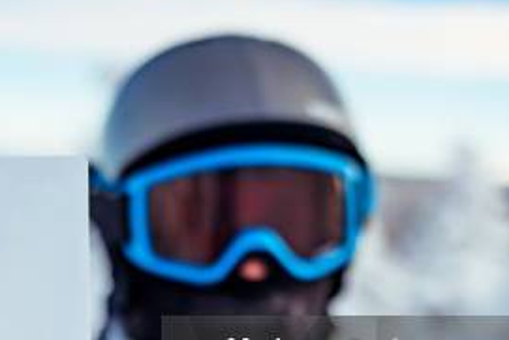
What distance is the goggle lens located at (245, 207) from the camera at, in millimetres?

Estimated at 1041 millimetres.

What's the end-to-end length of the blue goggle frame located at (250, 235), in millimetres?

Approximately 194 millimetres.

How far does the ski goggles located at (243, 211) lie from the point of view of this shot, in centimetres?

104.1 centimetres or so.

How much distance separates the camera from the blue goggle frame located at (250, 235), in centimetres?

Close to 103.5 centimetres.

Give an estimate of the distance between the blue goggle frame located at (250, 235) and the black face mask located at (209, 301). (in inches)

Looks like 2.5 inches.

